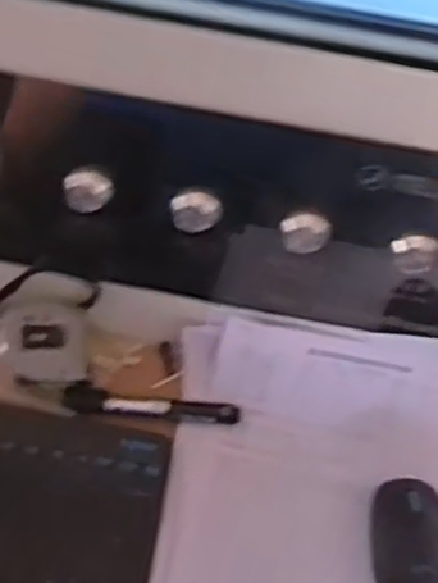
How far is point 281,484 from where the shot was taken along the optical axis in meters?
0.640

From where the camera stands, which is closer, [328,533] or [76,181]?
[76,181]

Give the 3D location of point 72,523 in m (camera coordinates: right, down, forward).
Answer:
(-0.109, 0.172, 0.614)

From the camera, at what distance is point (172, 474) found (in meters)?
0.634

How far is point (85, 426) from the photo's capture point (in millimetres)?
639

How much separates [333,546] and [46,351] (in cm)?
26.3

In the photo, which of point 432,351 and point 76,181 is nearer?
point 76,181

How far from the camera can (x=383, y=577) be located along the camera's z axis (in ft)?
1.991

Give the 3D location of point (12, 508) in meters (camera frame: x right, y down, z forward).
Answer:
(-0.154, 0.161, 0.614)

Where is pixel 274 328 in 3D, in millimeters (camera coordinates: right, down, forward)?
(42, 29, 643)

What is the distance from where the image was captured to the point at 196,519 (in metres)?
0.618

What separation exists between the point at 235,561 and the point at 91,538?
0.108 m

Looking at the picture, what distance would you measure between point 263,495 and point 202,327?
0.445 feet

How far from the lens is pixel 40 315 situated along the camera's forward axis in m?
0.636

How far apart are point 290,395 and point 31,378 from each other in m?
0.198

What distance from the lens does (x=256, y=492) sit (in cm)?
63.5

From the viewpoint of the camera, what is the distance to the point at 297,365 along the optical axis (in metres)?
0.645

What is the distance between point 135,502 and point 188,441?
0.062 metres

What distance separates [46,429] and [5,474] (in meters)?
0.045

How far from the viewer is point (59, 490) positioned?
621 mm
